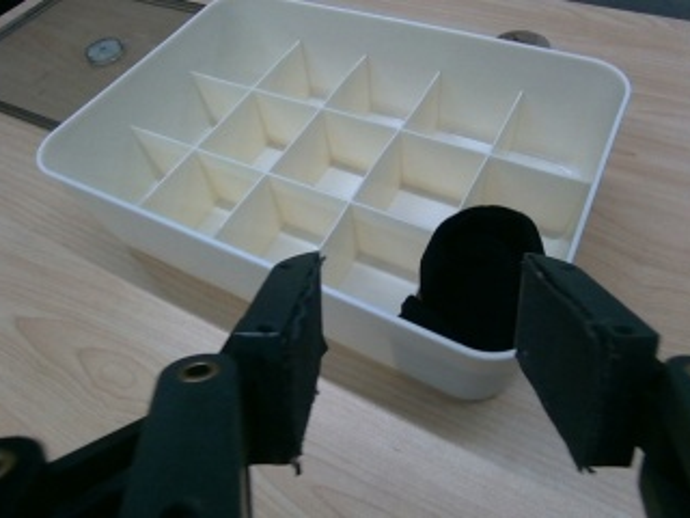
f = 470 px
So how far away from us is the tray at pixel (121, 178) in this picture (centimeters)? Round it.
Measured from the camera, the tray at pixel (121, 178) is 33 centimeters away.
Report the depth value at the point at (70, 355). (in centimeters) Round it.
The z-distance from the camera to the point at (70, 355) is 29 centimeters.
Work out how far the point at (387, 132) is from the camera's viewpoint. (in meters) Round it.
The point at (387, 132) lies at roughly 0.29 meters from the camera.
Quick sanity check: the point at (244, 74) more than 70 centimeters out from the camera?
No
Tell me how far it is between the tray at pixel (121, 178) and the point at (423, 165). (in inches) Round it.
The direct distance between the tray at pixel (121, 178) and the point at (423, 165) works out to 8 inches.
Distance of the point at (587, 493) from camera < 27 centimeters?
Yes
